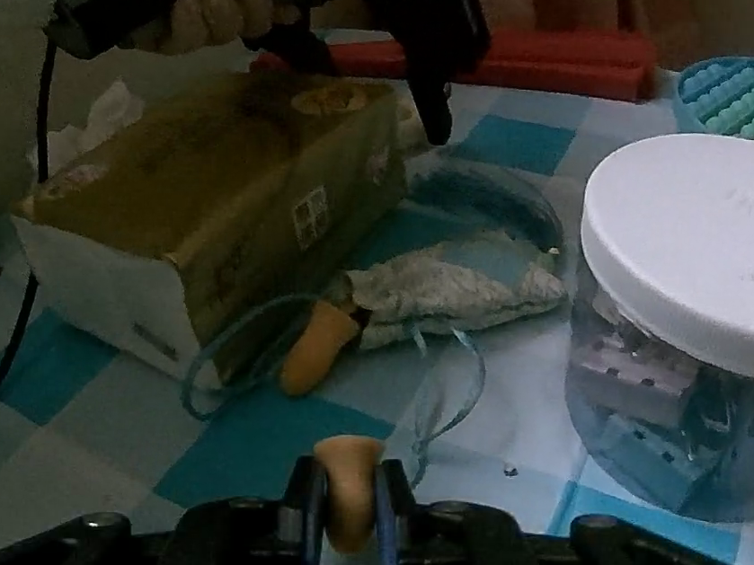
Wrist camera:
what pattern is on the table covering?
It has a checked pattern in teal, white and grey.
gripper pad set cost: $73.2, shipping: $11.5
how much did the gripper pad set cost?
$73.2
Estimate the real-world distance between the white-lidded jar at (742, 289) and the tissue box at (230, 217). Answer in cm. Number only.
14.4
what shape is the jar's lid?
The jar's lid is round.
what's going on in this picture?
A gripper is holding a small tan plug over a checked tabletop with a box, a drawstring pouch and a clear jar on it.
In the real world, how long is the tissue box at (230, 217)? Answer in cm. Number only.
15.9
